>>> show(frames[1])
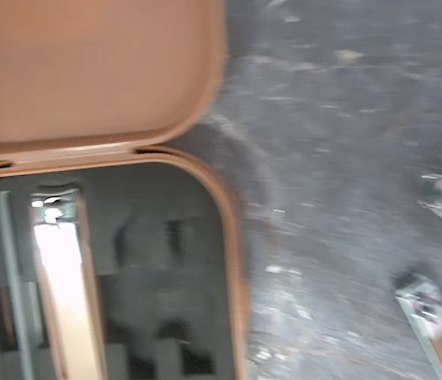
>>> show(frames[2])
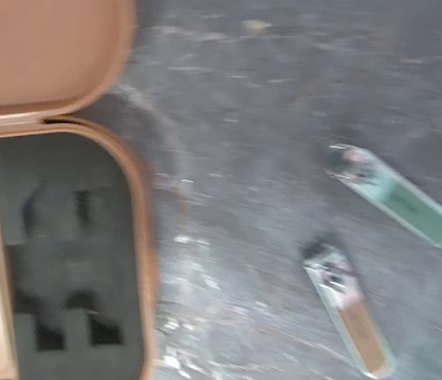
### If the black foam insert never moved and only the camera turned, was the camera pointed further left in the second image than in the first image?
no

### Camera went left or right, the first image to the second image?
right

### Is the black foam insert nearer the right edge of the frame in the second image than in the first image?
no

